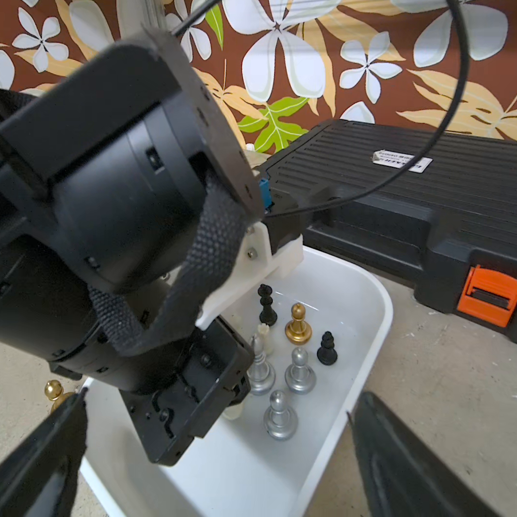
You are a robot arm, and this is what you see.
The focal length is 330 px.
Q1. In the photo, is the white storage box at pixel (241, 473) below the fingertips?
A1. yep

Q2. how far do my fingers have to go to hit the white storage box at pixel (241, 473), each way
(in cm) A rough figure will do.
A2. right by 2 cm / down by 17 cm / forward by 8 cm

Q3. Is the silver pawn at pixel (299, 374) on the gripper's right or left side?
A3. right

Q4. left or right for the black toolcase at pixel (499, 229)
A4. right

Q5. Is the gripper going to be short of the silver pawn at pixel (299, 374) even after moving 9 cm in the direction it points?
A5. yep

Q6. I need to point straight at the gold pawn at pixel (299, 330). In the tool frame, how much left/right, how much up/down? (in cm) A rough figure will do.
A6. right by 8 cm / down by 14 cm

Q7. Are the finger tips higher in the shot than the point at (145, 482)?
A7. yep

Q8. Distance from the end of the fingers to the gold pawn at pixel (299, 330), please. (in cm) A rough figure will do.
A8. 24 cm

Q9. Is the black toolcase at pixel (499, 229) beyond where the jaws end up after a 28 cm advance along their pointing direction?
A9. nope

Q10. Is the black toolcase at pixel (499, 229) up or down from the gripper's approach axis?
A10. down

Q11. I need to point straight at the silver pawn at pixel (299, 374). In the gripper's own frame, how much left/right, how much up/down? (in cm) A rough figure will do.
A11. right by 7 cm / down by 14 cm

